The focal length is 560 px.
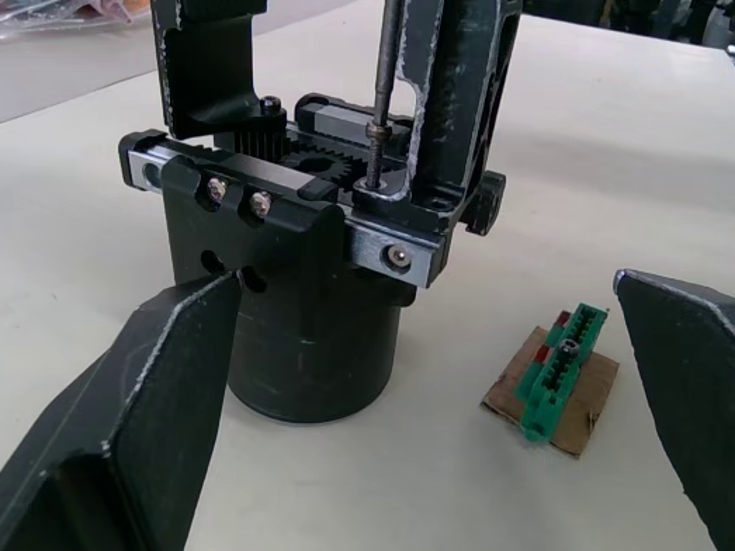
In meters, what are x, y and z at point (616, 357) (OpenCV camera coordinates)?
(0.079, 0.026, 0.174)

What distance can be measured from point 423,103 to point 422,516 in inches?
3.56

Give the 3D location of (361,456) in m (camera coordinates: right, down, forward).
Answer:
(-0.001, 0.045, 0.139)

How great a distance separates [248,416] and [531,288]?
11.1 centimetres

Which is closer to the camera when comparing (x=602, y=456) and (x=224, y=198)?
(x=224, y=198)

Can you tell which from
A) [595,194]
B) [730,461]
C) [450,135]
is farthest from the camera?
[595,194]

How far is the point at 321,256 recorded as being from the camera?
100mm

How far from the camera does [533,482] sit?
13.6 cm

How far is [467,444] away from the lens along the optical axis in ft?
0.472

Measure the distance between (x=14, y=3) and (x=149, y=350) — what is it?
17.15 inches

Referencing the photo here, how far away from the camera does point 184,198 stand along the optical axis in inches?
4.21

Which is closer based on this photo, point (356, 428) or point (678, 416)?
point (678, 416)

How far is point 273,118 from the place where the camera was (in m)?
0.133

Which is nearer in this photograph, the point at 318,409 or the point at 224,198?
the point at 224,198

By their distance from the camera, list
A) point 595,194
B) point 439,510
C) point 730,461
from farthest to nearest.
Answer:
point 595,194 > point 439,510 > point 730,461

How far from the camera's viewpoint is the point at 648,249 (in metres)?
0.230

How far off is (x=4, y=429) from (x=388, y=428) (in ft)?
0.306

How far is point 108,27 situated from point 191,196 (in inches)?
15.72

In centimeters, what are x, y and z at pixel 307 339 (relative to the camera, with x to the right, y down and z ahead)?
(-1.2, 1.3, 11.6)

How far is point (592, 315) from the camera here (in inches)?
6.54

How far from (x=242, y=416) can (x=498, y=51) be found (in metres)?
0.107

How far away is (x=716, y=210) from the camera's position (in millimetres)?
268

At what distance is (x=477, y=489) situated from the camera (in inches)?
5.25
